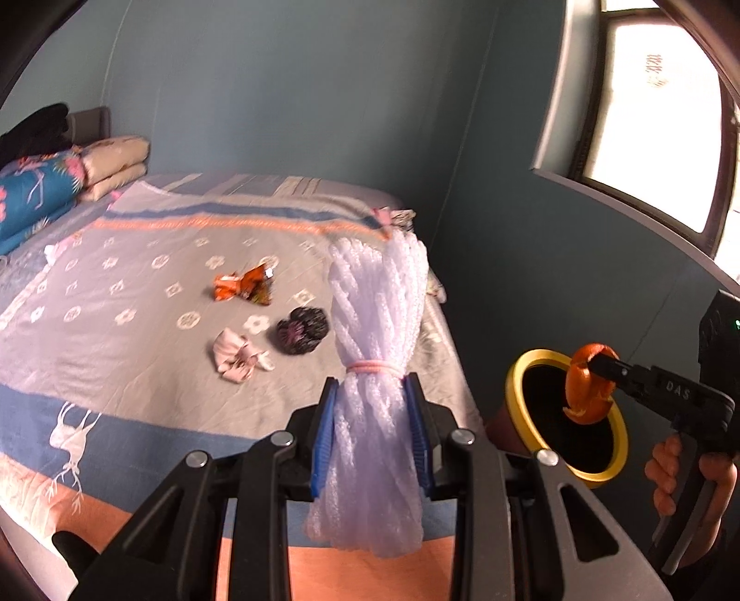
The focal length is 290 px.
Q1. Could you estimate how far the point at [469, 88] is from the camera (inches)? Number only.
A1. 48.6

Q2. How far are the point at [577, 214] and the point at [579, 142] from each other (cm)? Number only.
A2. 44.5

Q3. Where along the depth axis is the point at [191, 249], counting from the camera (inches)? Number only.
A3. 23.6

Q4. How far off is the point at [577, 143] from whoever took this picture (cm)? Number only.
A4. 71.9

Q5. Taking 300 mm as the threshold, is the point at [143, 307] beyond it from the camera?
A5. Yes

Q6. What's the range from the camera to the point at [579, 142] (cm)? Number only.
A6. 70.7

